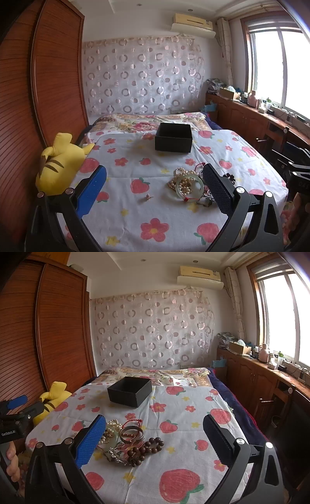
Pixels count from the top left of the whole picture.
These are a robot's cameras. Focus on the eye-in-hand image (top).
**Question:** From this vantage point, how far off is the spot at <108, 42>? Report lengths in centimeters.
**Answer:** Around 157.8 centimeters

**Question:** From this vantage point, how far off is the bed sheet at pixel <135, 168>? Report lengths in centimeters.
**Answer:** Around 33.8 centimeters

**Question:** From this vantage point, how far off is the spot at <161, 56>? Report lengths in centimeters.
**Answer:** Around 183.1 centimeters

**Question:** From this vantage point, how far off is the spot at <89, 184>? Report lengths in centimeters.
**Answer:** Around 7.4 centimeters

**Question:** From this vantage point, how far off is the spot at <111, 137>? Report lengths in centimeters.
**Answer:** Around 51.0 centimeters

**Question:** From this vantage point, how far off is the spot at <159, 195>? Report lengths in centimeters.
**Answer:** Around 25.2 centimeters

